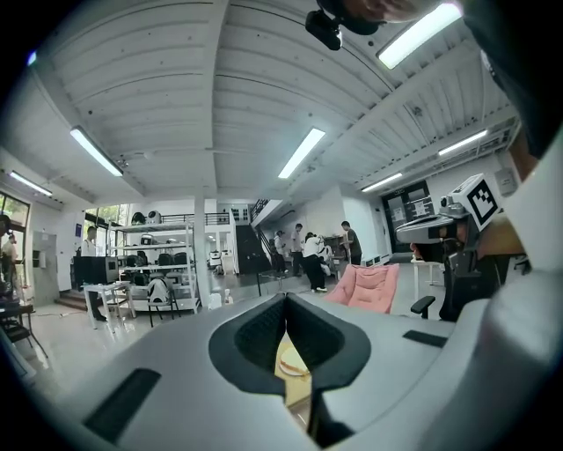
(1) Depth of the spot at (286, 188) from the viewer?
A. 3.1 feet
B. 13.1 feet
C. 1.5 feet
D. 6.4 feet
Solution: B. 13.1 feet
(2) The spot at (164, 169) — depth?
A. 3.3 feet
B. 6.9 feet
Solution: B. 6.9 feet
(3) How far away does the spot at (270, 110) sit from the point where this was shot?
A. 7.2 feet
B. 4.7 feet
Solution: B. 4.7 feet
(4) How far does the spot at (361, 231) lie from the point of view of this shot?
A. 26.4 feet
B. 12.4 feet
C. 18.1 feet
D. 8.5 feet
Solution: B. 12.4 feet
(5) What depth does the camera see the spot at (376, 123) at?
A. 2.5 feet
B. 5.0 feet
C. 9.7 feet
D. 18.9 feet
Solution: B. 5.0 feet
